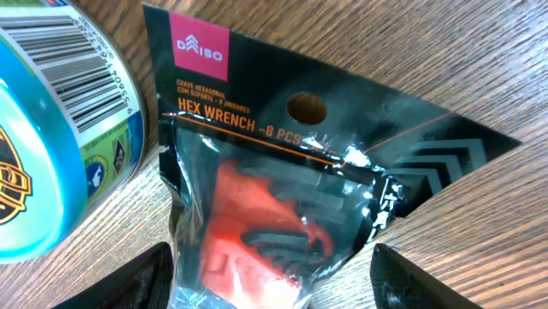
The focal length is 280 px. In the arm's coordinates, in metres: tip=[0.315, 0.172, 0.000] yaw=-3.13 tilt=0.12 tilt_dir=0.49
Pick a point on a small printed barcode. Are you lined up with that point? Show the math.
Small printed barcode: at (52, 39)
Going straight down, the gripper lands at: (270, 256)
Offset right in the picture ~ -0.047 m
Offset up in the picture ~ 0.069 m
Picture right, in the arm's axes = (cos(yaw), sin(yaw)) = (cos(-3.13), sin(-3.13)) = (-1.000, -0.012)
Picture up, in the arm's axes = (-sin(yaw), cos(yaw)) = (0.012, -1.000)
Move = offset right * picture right + offset up * picture up = -0.047 * (-1.000, -0.012) + 0.069 * (0.012, -1.000) = (0.048, -0.068) m
Goal = tip + move = (0.315, 0.172) + (0.048, -0.068) = (0.363, 0.104) m
Length of the move = sqrt(0.048**2 + (-0.068)**2) = 0.083 m
Lined up (within 0.02 m)? 0.083 >= 0.02, so no
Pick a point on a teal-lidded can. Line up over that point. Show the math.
Teal-lidded can: at (73, 125)
Going straight down, the gripper lands at: (270, 256)
Offset right in the picture ~ -0.042 m
Offset up in the picture ~ 0.051 m
Picture right, in the arm's axes = (cos(yaw), sin(yaw)) = (cos(-3.13), sin(-3.13)) = (-1.000, -0.012)
Picture up, in the arm's axes = (-sin(yaw), cos(yaw)) = (0.012, -1.000)
Move = offset right * picture right + offset up * picture up = -0.042 * (-1.000, -0.012) + 0.051 * (0.012, -1.000) = (0.043, -0.050) m
Goal = tip + move = (0.315, 0.172) + (0.043, -0.050) = (0.358, 0.122) m
Length of the move = sqrt(0.043**2 + (-0.050)**2) = 0.066 m
Lined up already (within 0.02 m)? 0.066 >= 0.02, so no
